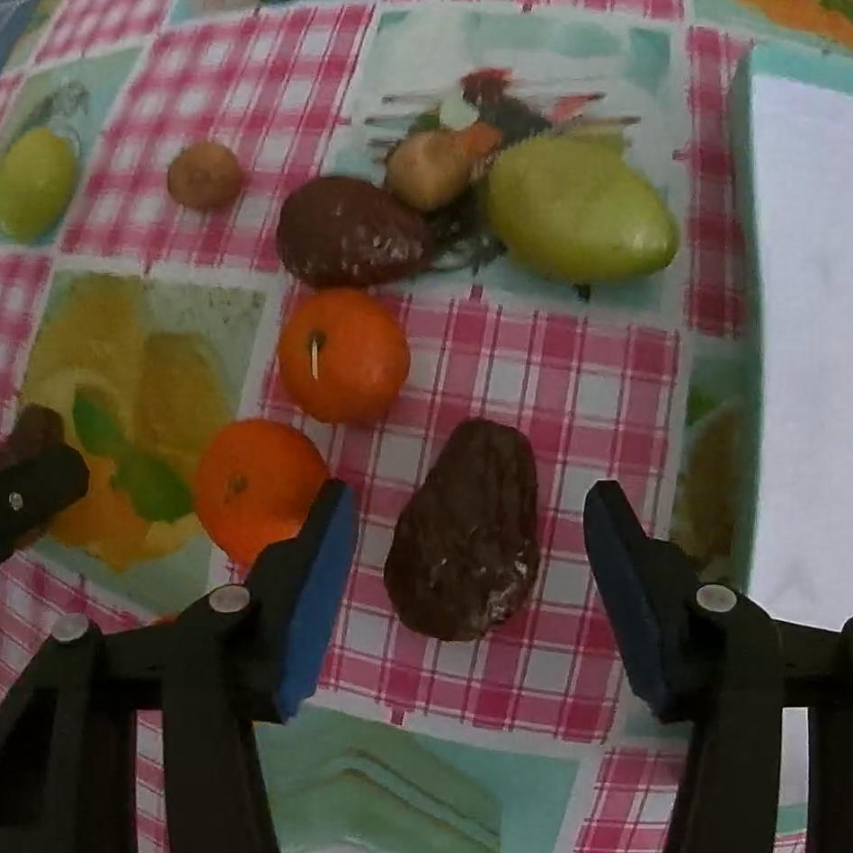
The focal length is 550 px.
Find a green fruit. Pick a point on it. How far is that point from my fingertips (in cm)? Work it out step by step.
Where the fingertips would meet: pixel (470, 504), depth ≈ 12.9 cm
Green fruit: pixel (570, 211), depth ≈ 12.5 cm
Forward = object depth - fingertip depth = 12.5 - 12.9 = -0.4 cm
Right of the fingertips ≈ 2.3 cm
Down from the fingertips ≈ -6.9 cm
Total distance = √(forward² + right² + down²) = √((-0.4)² + 2.3² + (-6.9)²) = 7.3 cm
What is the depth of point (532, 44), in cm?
17.3
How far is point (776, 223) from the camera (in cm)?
14.6
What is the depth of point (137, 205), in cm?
18.0
